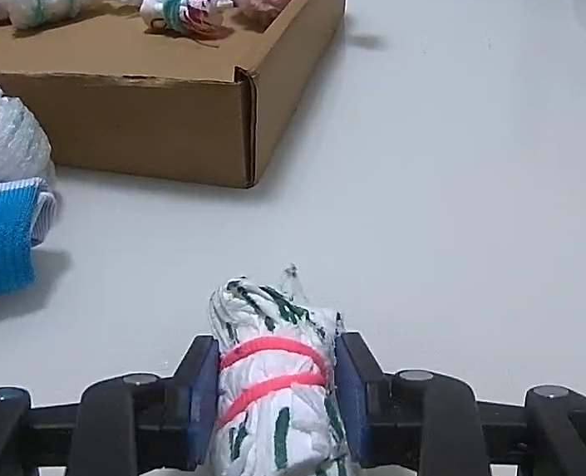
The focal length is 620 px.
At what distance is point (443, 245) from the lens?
0.714 ft

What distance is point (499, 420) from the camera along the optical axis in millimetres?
91

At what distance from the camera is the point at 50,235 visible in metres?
0.225

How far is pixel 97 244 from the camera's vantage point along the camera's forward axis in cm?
22.0

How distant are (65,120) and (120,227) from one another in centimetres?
5.6

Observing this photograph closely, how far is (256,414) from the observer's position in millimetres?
122

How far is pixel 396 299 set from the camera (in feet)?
0.650

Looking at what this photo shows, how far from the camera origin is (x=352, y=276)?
20.7 centimetres

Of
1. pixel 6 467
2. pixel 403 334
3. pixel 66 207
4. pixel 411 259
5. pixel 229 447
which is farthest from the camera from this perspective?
pixel 66 207

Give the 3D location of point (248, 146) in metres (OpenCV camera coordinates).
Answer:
(-0.017, -0.035, 0.233)

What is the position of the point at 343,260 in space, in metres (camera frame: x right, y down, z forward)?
(0.017, 0.008, 0.213)

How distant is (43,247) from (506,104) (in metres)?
0.235

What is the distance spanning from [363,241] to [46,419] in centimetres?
14.7

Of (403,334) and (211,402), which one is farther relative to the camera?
(403,334)

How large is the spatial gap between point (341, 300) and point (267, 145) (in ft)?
0.271

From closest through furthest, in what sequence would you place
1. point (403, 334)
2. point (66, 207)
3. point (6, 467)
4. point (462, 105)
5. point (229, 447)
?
point (6, 467) < point (229, 447) < point (403, 334) < point (66, 207) < point (462, 105)

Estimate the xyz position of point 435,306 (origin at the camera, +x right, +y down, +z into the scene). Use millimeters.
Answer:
(45, 22, 194)

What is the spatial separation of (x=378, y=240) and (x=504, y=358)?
6.6cm

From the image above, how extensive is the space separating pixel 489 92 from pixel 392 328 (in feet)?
0.597

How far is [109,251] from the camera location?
8.54 inches

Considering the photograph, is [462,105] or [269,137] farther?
[462,105]

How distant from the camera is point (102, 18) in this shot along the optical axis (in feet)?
1.307

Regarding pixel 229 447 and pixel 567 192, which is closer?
pixel 229 447
